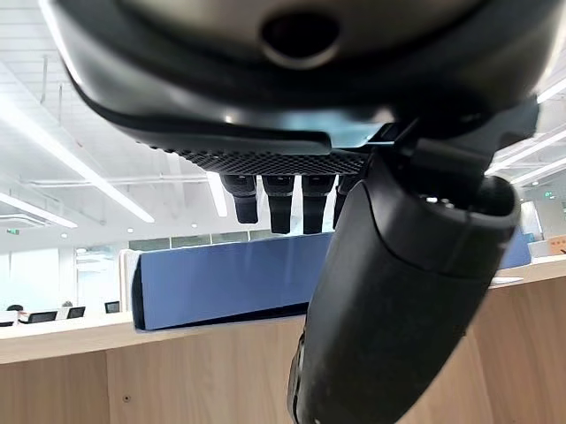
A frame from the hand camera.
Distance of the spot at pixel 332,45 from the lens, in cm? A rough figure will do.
It's about 5 cm away.

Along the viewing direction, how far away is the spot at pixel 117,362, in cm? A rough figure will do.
It's about 37 cm away.

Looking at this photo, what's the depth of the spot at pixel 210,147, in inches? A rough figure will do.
About 3 in.

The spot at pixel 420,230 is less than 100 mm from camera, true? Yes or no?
Yes

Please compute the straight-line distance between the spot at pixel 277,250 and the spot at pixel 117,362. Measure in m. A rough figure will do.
I'd say 0.37 m.

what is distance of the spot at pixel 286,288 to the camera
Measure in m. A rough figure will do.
I'd say 0.14 m.

